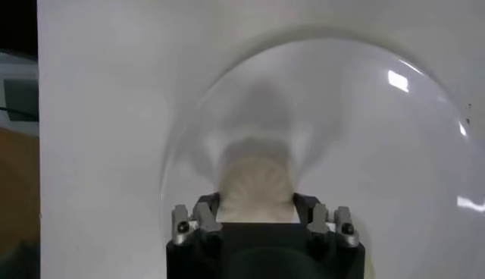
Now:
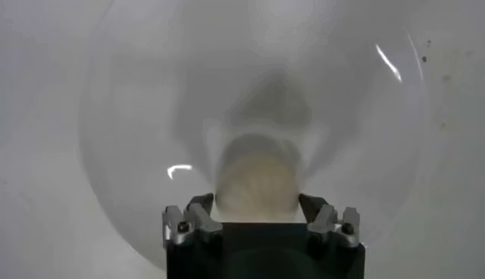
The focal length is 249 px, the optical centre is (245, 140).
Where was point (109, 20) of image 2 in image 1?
[185, 129]
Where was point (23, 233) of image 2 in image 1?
out of view
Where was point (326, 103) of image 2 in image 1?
[384, 174]
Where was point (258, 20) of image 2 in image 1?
[315, 108]
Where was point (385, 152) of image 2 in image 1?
[446, 215]
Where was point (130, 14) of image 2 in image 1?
[203, 120]
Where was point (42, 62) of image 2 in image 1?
[121, 167]
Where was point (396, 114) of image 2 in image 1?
[452, 178]
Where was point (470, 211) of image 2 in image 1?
out of view
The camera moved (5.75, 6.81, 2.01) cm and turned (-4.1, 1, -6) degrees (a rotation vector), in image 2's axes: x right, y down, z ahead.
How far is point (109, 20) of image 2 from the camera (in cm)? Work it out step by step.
In image 1: (185, 129)
Lens distortion: small
Without the rotation = (185, 129) rotated by (4.1, -1, 6) degrees = (182, 104)
Shift in y = 104 − 20 = 84 px
Pixels from centre = 104 − 140 = -36 px
Depth = (focal length × move down − pixels from centre × move ahead) ÷ shift = (249 × 6.81 − (-36) × 2.01) ÷ 84 = (1695.69 − (-72.36)) ÷ 84 = 1768.05 ÷ 84 = 21.0 cm
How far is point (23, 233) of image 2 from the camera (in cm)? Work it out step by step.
In image 1: out of view, so can't triangulate
Depth ≈ 24.4 cm
